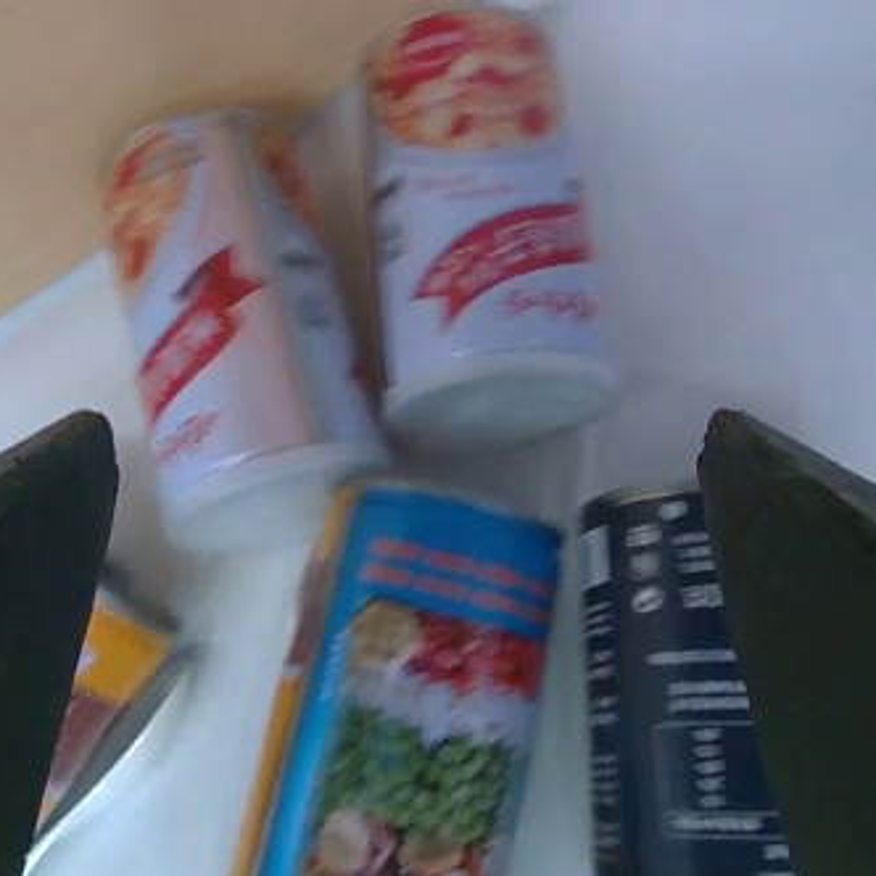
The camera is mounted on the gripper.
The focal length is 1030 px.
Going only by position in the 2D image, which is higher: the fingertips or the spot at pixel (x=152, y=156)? The spot at pixel (x=152, y=156) is higher in the 2D image.
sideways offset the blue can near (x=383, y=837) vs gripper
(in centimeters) Looks like 0.6cm left.
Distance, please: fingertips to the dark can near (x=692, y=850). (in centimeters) That's about 12.3cm.
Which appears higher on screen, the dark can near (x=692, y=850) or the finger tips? The finger tips are higher in the 2D image.
